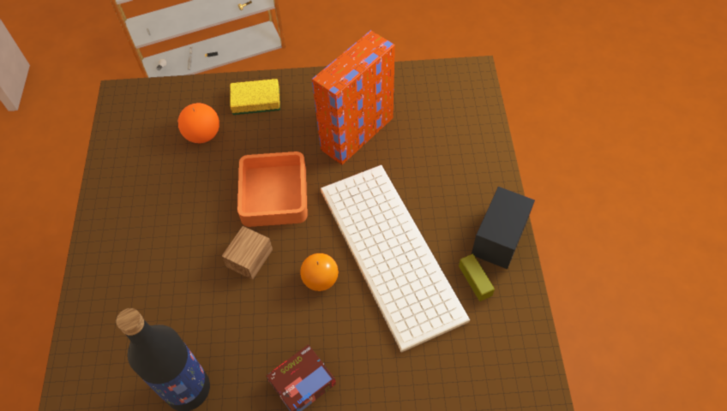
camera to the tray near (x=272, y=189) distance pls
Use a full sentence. The camera is separated from the tray near (x=272, y=189) by 1.30 m.
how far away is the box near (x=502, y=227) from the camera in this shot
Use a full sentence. From where the picture was taken, the box near (x=502, y=227) is about 1.16 m away.
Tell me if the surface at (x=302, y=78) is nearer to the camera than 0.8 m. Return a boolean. False
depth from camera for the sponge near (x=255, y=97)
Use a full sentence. The range from the camera to the sponge near (x=255, y=97) is 1.39 m.
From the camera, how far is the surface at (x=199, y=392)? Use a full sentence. The camera sees the surface at (x=199, y=392) at a depth of 1.05 m.
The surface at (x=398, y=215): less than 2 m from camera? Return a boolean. True
